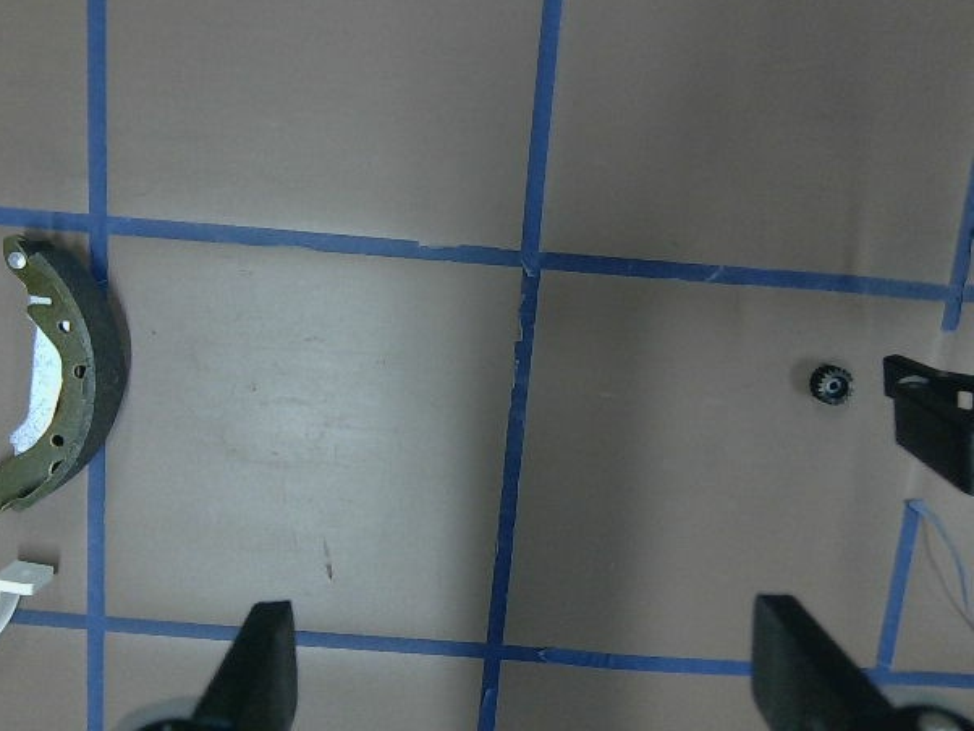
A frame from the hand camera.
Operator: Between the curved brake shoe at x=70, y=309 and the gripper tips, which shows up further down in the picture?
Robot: the gripper tips
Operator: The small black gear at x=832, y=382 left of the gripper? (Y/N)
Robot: N
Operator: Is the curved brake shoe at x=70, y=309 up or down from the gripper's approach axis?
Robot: up
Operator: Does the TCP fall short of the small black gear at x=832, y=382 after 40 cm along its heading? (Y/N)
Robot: N
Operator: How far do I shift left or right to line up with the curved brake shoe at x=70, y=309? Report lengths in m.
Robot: left: 0.217
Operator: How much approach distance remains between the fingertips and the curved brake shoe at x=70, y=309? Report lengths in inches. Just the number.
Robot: 9.3
